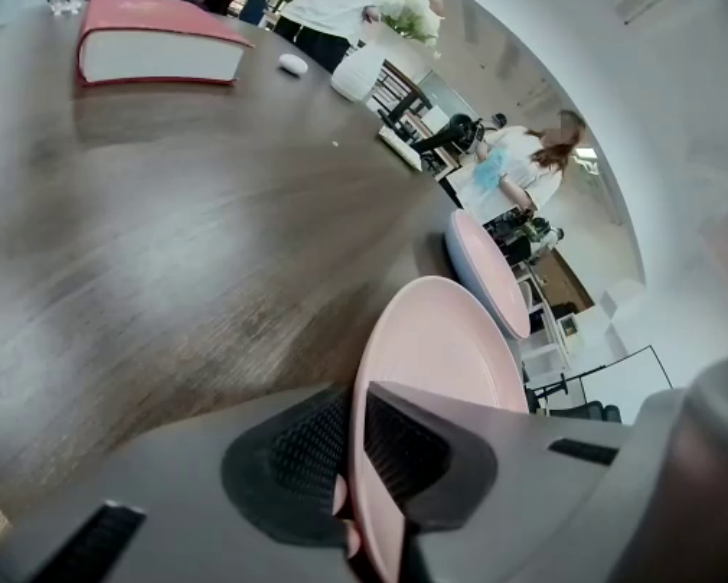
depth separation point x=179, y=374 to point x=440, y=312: 4.6 inches
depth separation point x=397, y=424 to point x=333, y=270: 2.7 inches
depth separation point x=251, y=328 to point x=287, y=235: 1.5 inches
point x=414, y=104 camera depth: 82.2 inches
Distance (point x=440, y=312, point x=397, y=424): 4.8 inches
